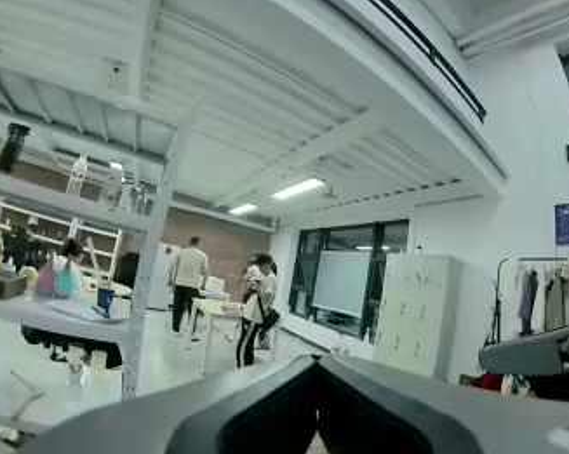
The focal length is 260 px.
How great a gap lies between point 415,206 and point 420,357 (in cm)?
218.9

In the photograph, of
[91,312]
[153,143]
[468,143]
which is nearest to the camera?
[91,312]

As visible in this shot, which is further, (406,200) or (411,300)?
(406,200)

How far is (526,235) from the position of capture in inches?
89.53

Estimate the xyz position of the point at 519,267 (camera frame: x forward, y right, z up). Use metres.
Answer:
(2.099, 2.426, -0.421)

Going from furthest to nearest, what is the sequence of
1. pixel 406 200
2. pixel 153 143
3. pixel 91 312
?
pixel 406 200
pixel 153 143
pixel 91 312

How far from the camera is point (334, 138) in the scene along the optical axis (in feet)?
8.611

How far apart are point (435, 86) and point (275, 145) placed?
199.3 centimetres

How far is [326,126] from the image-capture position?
2.619 meters

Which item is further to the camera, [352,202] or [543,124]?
[352,202]

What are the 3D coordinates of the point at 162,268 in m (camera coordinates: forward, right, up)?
(5.597, -2.696, -0.910)

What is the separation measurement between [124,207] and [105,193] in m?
0.088

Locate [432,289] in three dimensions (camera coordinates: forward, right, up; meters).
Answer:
(2.765, 1.735, -0.749)

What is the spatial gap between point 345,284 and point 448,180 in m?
2.701

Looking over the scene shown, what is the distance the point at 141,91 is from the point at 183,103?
48.0cm

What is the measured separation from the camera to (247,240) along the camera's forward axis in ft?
20.113

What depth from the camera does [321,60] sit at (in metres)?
1.468

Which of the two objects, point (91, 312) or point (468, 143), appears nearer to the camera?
point (91, 312)

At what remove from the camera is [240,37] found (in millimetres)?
1721

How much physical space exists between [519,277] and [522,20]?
139.16 inches

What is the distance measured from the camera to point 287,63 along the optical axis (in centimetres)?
192.3

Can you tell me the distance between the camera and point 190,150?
3.770 metres

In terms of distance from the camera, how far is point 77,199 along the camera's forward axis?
805 millimetres
